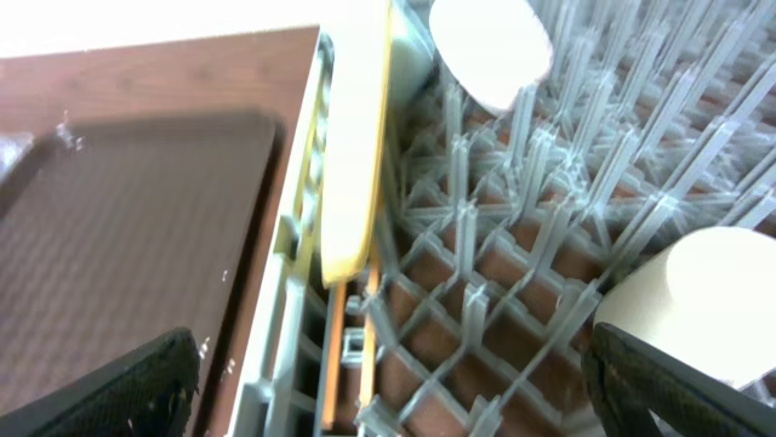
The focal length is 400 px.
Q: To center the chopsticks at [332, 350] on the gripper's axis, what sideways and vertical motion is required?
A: Left by 3.5 cm and down by 12.0 cm
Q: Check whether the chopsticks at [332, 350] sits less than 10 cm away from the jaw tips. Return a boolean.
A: False
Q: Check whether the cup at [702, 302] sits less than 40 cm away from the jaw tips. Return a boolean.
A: True
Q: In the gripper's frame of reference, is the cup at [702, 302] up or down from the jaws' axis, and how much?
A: Down by 3.3 cm
